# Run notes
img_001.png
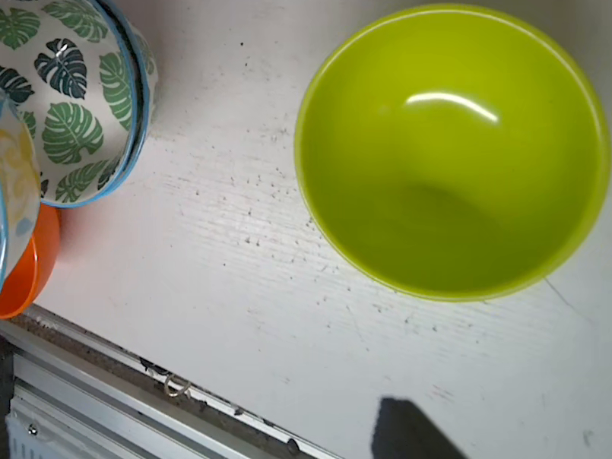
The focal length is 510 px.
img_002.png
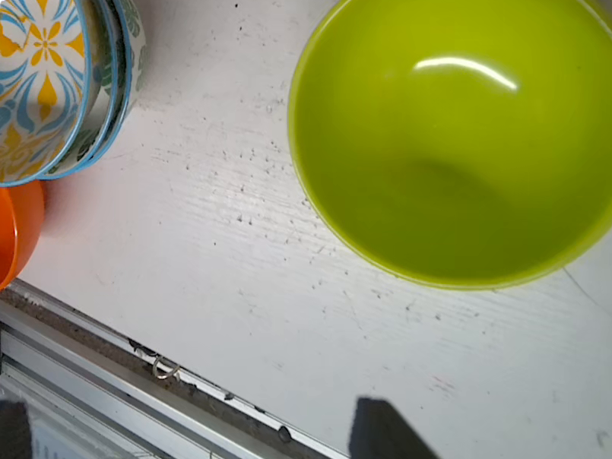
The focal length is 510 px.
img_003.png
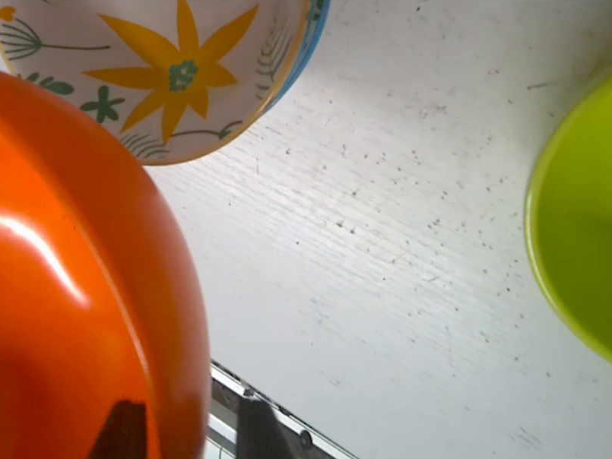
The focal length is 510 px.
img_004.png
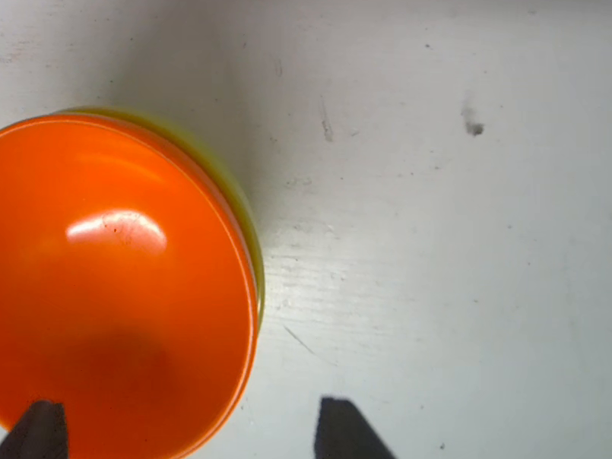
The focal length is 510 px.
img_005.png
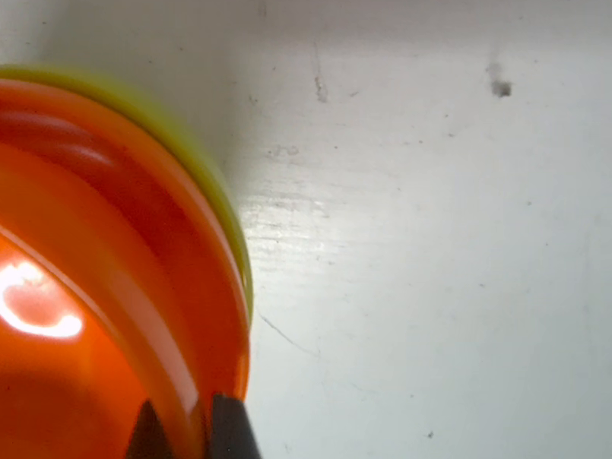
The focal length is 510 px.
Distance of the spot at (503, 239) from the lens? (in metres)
0.192 metres
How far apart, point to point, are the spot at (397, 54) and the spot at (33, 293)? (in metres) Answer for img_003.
0.174 metres
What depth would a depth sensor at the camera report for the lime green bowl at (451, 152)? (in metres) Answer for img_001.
0.259 metres
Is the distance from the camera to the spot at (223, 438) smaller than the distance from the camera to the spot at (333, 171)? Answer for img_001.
no
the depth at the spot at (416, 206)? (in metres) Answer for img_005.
0.185 metres
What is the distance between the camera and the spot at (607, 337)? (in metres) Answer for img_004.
0.233 metres
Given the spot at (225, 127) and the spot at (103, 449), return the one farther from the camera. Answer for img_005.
the spot at (225, 127)
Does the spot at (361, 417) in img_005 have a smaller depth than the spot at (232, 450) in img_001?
yes
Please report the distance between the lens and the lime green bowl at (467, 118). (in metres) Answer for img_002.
0.232 metres
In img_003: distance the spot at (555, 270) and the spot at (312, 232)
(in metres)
0.106 metres
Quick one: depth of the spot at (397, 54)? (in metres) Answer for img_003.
0.229 metres
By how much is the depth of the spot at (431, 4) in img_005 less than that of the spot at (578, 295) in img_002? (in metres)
0.101 metres
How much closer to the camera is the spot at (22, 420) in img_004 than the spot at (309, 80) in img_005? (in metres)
0.079 metres
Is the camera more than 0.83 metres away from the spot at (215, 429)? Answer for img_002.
no
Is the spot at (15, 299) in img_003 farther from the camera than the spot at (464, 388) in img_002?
no
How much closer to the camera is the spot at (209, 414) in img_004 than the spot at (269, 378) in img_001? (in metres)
0.177 metres
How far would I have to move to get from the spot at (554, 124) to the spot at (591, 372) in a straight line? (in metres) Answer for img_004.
0.093 metres
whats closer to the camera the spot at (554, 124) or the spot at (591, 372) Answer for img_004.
the spot at (554, 124)
